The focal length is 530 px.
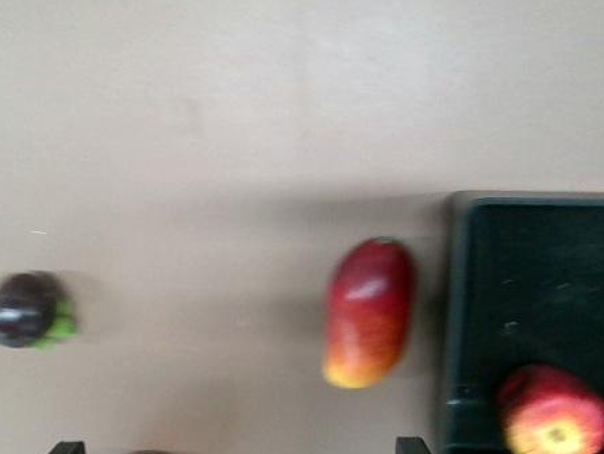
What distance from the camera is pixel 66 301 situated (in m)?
0.447

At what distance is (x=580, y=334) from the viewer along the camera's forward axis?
418mm

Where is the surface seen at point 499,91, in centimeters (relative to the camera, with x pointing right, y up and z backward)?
(14.1, 9.7, -38.6)

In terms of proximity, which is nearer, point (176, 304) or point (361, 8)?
point (361, 8)

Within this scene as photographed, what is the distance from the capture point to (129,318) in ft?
1.470

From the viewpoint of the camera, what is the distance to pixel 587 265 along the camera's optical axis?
406mm

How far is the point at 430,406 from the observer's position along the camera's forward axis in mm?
441

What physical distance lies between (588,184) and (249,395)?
12.52 inches

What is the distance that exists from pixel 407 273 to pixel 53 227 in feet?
0.970

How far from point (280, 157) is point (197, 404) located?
0.763ft

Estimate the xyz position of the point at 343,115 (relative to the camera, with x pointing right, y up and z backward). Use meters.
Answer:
(0.031, 0.083, -0.398)

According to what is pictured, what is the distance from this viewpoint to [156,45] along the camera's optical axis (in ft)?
1.311

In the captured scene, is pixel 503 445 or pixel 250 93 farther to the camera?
pixel 503 445

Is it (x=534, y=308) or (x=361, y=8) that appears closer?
(x=361, y=8)

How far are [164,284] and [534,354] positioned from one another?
12.16 inches

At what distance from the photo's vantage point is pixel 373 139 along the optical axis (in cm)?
40.0

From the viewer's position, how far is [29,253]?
44.5cm
